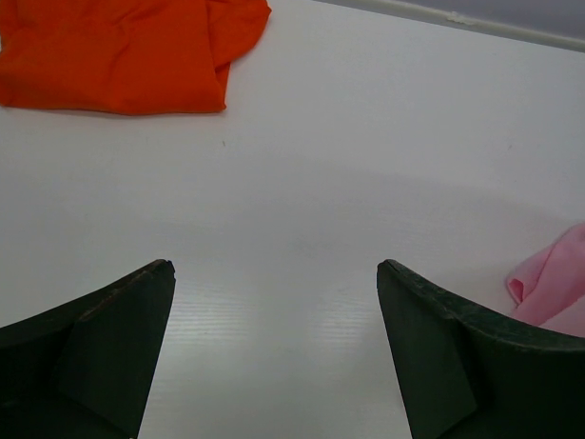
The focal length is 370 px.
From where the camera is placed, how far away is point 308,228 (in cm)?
39.0

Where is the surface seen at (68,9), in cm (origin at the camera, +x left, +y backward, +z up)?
(24.4, -40.3, 22.9)

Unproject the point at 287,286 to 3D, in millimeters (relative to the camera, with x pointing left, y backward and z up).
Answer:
(5, -365, -65)

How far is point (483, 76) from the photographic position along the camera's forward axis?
0.513 metres

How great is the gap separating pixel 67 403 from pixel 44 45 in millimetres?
426

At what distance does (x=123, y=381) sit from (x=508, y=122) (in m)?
0.540

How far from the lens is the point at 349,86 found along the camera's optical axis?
46.5 centimetres

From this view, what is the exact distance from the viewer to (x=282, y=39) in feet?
1.549

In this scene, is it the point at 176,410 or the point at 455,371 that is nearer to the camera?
the point at 455,371

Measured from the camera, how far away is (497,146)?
0.474 meters

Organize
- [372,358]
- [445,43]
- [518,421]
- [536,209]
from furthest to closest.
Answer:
[445,43]
[536,209]
[372,358]
[518,421]

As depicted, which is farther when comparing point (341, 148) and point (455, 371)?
point (341, 148)

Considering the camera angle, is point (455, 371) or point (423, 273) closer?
point (455, 371)

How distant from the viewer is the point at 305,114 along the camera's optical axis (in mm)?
438

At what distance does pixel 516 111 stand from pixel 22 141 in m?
0.591

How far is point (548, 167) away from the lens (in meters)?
0.477

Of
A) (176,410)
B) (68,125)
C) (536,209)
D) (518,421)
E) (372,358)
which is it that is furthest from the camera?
(536,209)

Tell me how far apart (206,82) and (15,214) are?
0.737 ft

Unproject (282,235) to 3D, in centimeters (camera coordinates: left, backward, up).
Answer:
(1.0, -38.2, -1.7)

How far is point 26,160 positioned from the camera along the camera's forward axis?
1.190ft

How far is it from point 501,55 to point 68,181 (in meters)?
0.583

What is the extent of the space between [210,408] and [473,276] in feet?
0.978

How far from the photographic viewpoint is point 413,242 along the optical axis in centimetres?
40.5
